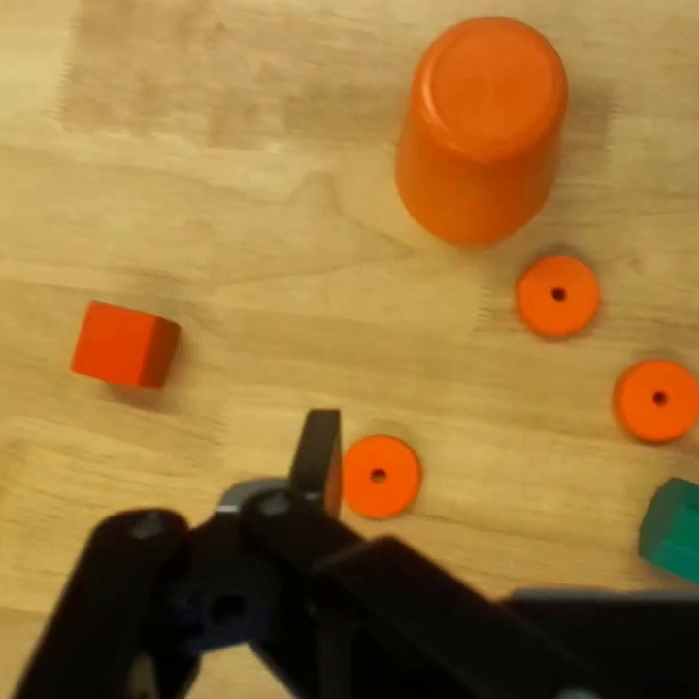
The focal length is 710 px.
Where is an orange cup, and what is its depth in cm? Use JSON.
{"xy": [482, 124], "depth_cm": 25.8}
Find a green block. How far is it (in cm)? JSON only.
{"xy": [698, 545], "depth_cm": 29.0}
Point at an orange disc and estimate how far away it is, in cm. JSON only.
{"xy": [379, 462], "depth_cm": 32.0}
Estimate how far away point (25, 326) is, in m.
0.34
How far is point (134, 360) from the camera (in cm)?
31.1
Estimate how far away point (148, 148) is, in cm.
35.2
